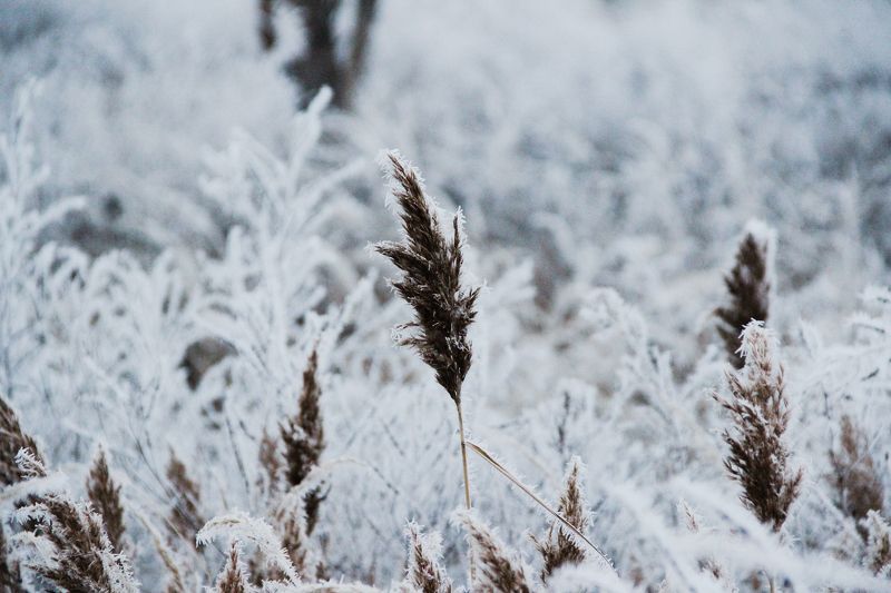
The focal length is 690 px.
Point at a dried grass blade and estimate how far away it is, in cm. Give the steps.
Pixel: (538, 501)
Edges: (468, 441), (617, 573)
Apparent size = sqrt((617 - 468)^2 + (573 - 441)^2) = 199 px
Actual size ≈ 19.0 cm
Distance from the camera = focal length * actual size / apparent size = 690 * 19.0 / 199 = 65.9 cm
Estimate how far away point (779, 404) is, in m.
0.59
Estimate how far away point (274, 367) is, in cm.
92.1
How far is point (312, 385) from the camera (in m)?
0.75
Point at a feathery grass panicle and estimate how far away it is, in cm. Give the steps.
Pixel: (432, 288)
Edges: (395, 151), (472, 572)
Apparent size = sqrt((472 - 395)^2 + (572 - 151)^2) = 428 px
Actual size ≈ 39.0 cm
Distance from the camera = focal length * actual size / apparent size = 690 * 39.0 / 428 = 62.9 cm
